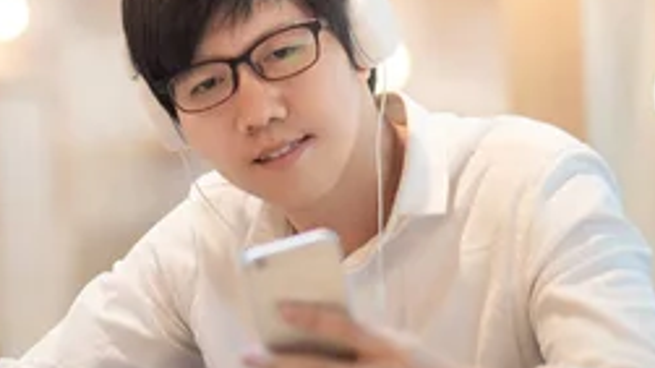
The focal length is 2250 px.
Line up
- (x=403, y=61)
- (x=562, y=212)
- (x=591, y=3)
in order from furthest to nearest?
1. (x=403, y=61)
2. (x=591, y=3)
3. (x=562, y=212)

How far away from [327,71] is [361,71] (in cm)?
9

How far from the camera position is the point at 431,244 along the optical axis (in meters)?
2.28

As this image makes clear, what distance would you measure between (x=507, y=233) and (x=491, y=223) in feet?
0.08

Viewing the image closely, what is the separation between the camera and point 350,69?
89.1 inches

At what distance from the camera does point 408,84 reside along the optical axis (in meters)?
10.3

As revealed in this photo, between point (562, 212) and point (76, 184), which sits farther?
point (76, 184)

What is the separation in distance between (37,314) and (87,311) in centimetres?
412

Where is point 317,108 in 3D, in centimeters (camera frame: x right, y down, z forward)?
(-1, -7, 220)

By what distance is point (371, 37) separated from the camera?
2.24 meters

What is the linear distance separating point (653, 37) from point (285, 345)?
2.00 meters

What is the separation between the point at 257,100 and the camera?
2.17 m

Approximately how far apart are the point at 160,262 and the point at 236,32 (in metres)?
0.39

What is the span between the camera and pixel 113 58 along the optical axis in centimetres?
942

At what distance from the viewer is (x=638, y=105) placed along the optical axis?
353cm

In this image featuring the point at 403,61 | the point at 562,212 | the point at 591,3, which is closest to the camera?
the point at 562,212

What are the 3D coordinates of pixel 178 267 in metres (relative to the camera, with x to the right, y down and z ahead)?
(-0.16, 0.09, 2.46)

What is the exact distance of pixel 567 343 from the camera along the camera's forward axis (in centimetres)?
204

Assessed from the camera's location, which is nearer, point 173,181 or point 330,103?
point 330,103

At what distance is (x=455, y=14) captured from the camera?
11.2 meters

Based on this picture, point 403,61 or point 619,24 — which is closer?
point 619,24

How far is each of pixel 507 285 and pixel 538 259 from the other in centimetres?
8

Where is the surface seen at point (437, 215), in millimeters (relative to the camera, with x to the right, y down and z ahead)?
(109, 31, 2273)
